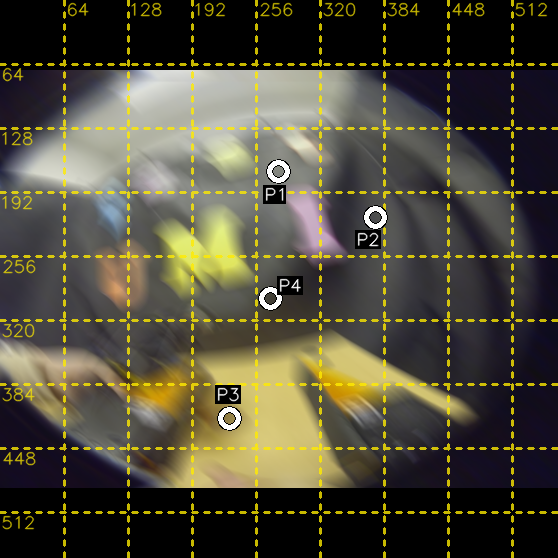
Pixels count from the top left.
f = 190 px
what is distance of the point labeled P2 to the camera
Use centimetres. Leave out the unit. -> 65.3
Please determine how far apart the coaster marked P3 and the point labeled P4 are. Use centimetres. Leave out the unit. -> 48.0
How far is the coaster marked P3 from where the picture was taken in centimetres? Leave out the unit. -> 28.0
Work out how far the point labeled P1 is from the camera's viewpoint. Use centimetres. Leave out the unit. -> 77.3
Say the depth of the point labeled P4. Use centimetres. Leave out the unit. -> 67.9
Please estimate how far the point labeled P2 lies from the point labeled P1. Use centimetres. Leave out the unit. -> 51.2
